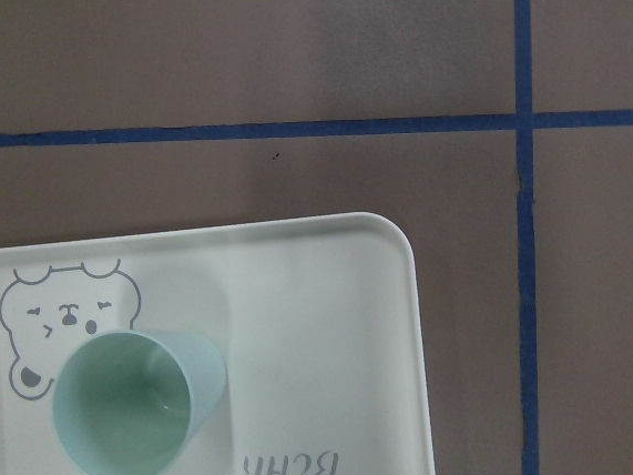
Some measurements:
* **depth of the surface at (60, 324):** 35 cm
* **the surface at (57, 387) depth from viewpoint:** 26 cm
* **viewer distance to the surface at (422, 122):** 33 cm
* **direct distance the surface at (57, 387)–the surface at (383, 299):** 19 cm
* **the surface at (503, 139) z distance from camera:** 32 cm
